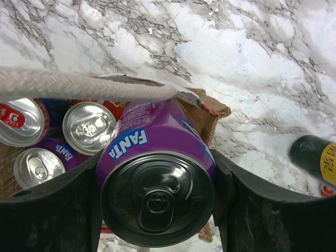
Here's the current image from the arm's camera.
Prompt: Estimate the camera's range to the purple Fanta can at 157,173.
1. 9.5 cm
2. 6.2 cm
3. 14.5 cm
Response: 1.

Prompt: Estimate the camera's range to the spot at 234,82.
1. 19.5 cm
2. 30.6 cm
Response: 2.

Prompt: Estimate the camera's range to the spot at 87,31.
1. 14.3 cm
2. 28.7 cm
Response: 2.

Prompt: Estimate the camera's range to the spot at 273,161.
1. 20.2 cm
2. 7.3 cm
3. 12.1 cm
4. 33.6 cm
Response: 4.

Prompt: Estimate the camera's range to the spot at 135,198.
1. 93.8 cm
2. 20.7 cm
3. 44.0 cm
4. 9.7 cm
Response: 4.

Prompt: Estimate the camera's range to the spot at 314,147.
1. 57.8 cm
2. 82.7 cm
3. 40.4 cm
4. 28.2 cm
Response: 4.

